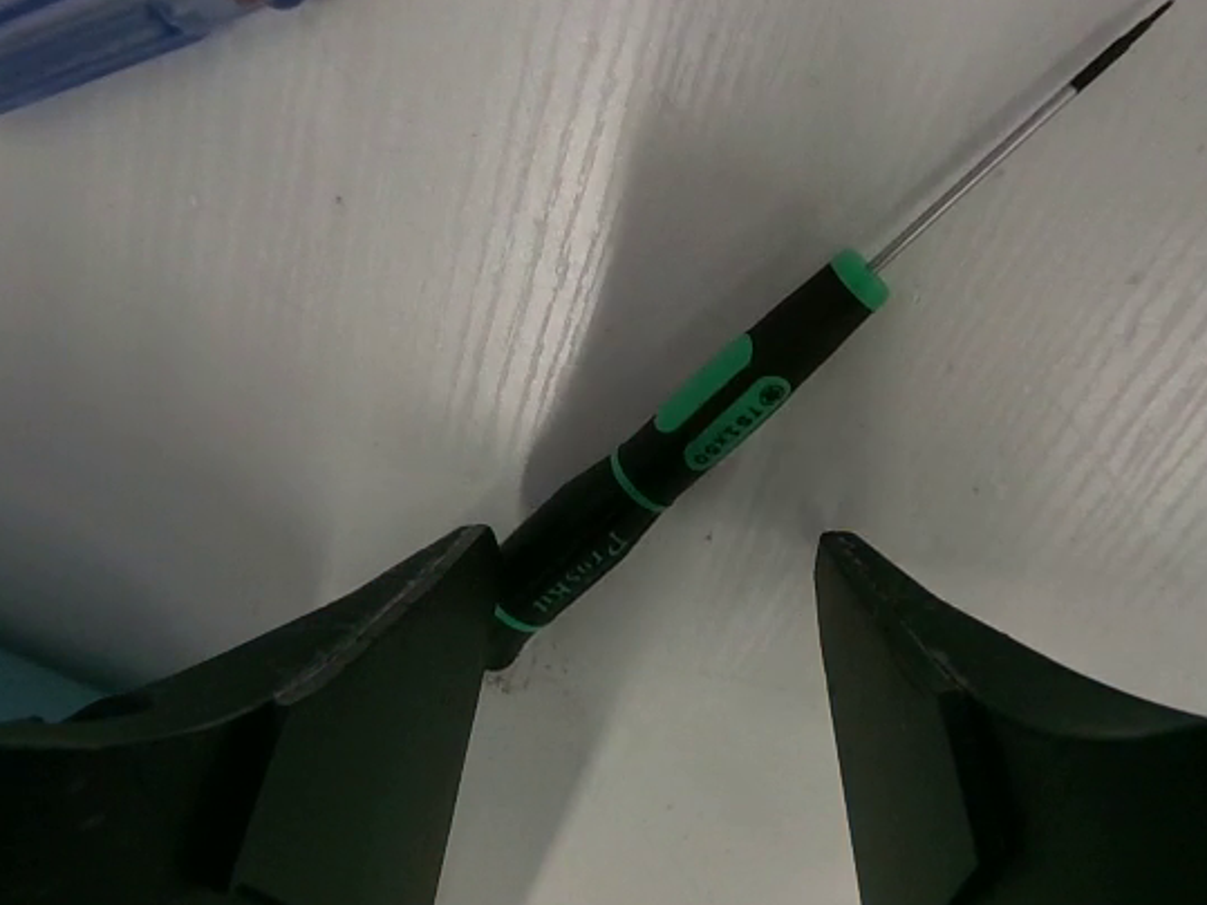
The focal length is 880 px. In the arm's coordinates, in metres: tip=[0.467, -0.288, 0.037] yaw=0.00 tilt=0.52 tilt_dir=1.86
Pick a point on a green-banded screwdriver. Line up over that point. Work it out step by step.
Green-banded screwdriver: pixel (690, 437)
Going straight down, the gripper lands at: (661, 530)
Offset right in the image ≈ 0.007 m
Offset up in the image ≈ 0.024 m
Image right, in the arm's axes = (cos(yaw), sin(yaw)) = (cos(0.00), sin(0.00)) = (1.000, 0.000)
Image up, in the arm's axes = (-sin(yaw), cos(yaw)) = (0.000, 1.000)
Move = offset right * image right + offset up * image up = 0.007 * (1.000, 0.000) + 0.024 * (0.000, 1.000) = (0.007, 0.024) m
Goal = tip + move = (0.467, -0.288) + (0.007, 0.024) = (0.474, -0.264) m
Distance to move = sqrt(0.007^2 + 0.024^2) = 0.025 m
Lined up already (within 0.02 m)? 0.025 >= 0.02, so no
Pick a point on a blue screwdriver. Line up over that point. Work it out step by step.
Blue screwdriver: pixel (113, 1)
Going straight down, the gripper lands at: (661, 530)
Offset right in the image ≈ -0.075 m
Offset up in the image ≈ 0.085 m
Image right, in the arm's axes = (cos(yaw), sin(yaw)) = (cos(0.00), sin(0.00)) = (1.000, 0.000)
Image up, in the arm's axes = (-sin(yaw), cos(yaw)) = (0.000, 1.000)
Move = offset right * image right + offset up * image up = -0.075 * (1.000, 0.000) + 0.085 * (0.000, 1.000) = (-0.075, 0.085) m
Goal = tip + move = (0.467, -0.288) + (-0.075, 0.085) = (0.392, -0.203) m
Distance to move = sqrt((-0.075)^2 + 0.085^2) = 0.113 m
Lined up already (within 0.02 m)? 0.113 >= 0.02, so no
